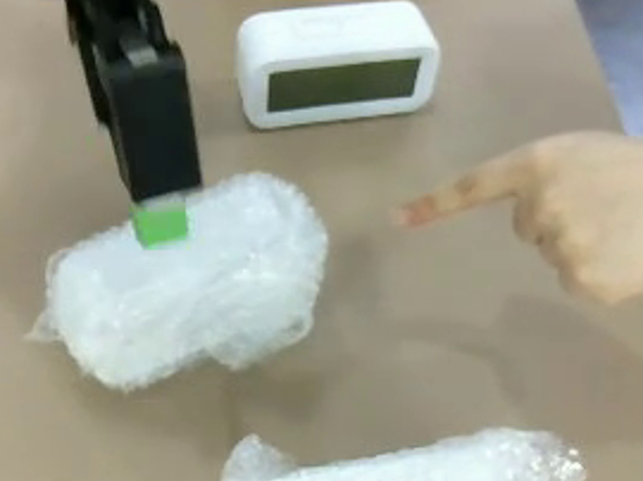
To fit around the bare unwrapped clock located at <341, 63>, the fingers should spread eight centimetres.
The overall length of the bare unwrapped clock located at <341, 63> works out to fourteen centimetres.
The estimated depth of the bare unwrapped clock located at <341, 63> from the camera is fifty-seven centimetres.
